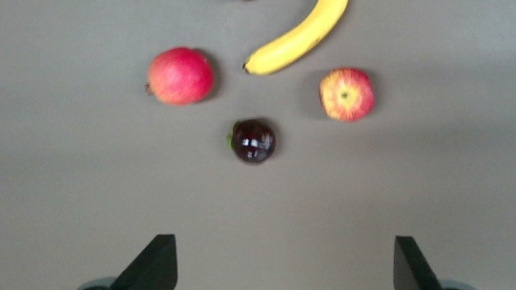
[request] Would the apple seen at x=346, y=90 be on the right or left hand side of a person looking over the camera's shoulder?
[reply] Right
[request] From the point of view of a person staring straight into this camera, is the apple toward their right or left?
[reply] Left
